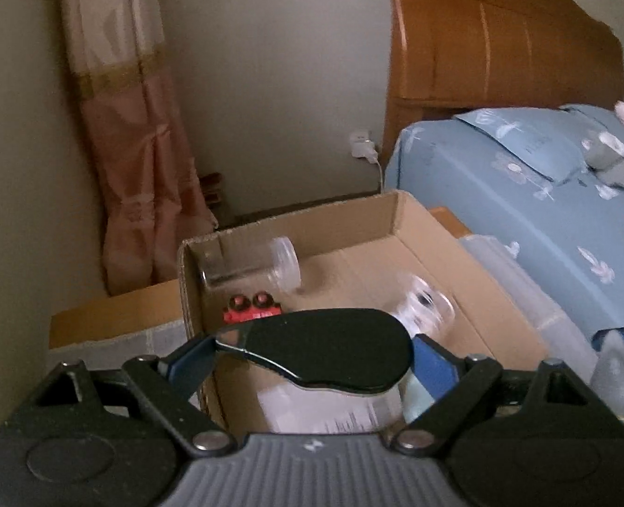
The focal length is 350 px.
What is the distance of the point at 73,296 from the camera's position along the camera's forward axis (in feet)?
1.660

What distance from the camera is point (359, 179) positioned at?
135.9 centimetres

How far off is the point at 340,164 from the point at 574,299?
37.58 inches

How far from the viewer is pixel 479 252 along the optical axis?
1.343 feet

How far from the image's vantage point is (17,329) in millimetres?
304

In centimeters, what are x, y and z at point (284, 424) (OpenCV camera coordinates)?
(-1.6, 9.9, 18.5)

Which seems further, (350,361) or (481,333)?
(481,333)

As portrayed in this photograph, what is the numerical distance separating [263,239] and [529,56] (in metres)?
1.365

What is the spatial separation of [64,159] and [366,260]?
60.9 cm

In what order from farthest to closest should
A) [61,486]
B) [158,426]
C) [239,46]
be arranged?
[239,46]
[158,426]
[61,486]

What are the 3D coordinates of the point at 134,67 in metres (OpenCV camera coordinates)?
(-0.357, -0.375, 0.562)

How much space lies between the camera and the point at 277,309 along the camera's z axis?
294 mm

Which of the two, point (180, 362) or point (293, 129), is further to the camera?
point (293, 129)

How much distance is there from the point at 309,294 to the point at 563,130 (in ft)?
3.675

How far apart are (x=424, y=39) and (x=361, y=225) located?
33.55 inches

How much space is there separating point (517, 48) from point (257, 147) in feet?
3.494

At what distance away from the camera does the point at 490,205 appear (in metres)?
0.742

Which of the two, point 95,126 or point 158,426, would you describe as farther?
point 95,126

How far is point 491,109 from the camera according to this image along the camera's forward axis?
0.974 meters

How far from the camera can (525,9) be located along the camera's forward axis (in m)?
0.924

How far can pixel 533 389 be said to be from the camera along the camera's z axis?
0.239ft

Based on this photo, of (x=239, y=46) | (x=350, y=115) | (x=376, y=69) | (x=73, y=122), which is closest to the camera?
(x=73, y=122)

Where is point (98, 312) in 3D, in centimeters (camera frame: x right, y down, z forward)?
(-24.0, 6.6, 33.5)
